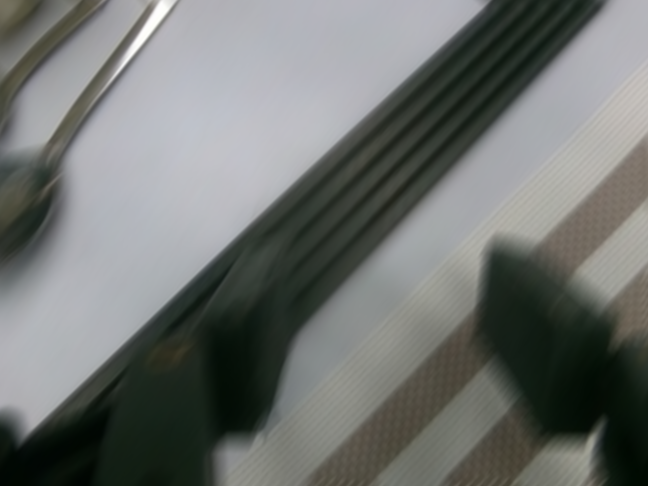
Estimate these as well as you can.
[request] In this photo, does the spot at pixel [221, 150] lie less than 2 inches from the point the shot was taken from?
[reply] No.
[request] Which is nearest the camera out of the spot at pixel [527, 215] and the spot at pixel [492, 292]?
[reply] The spot at pixel [492, 292].
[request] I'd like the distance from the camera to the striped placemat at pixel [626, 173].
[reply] About 4.5 inches.
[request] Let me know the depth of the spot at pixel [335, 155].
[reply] About 4.8 inches.
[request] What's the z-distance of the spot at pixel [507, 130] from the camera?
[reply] About 4.8 inches.
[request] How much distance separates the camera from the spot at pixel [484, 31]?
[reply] About 4.9 inches.
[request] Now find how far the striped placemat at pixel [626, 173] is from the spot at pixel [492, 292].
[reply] About 2.5 inches.
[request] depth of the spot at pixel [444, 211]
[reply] About 4.7 inches.
